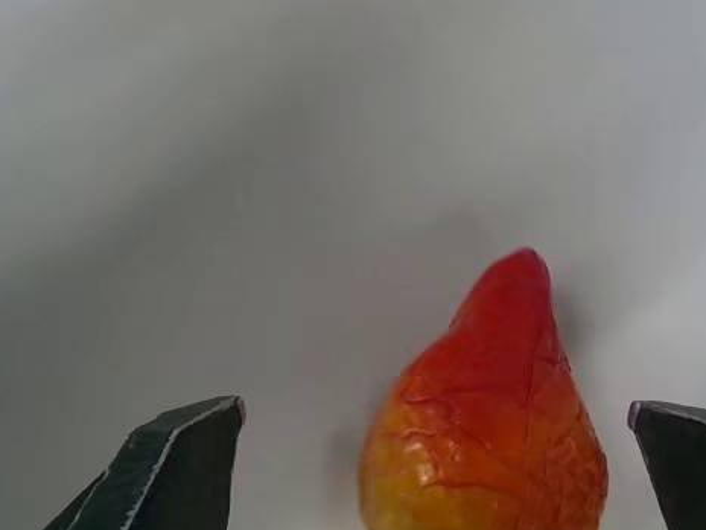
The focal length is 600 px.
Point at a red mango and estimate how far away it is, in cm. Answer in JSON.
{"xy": [486, 443], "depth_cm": 9.9}
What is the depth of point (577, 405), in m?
0.111
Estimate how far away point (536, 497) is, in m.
0.099
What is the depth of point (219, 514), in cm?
8.7
